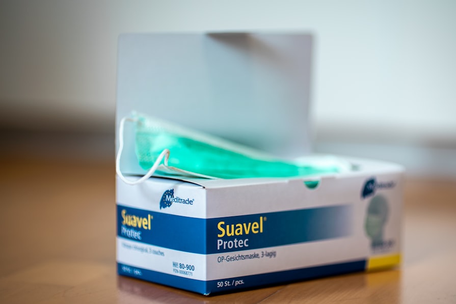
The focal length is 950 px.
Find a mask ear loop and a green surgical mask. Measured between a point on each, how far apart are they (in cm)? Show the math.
Mask ear loop: at (119, 153), depth ≈ 75.9 cm
Green surgical mask: at (210, 155), depth ≈ 77.9 cm
Gap in the image plane ≈ 7.1 cm
Depth gap = 77.9 - 75.9 = 2.0 cm
Distance = √(gap in the image plane² + depth gap²) = √(7.1² + 2.0²) = 7.4 cm
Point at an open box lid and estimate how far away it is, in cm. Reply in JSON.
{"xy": [218, 87], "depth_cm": 82.6}
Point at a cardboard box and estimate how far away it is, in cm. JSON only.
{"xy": [245, 209], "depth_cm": 73.2}
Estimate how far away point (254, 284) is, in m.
0.75
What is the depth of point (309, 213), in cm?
77.0
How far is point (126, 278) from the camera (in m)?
0.78
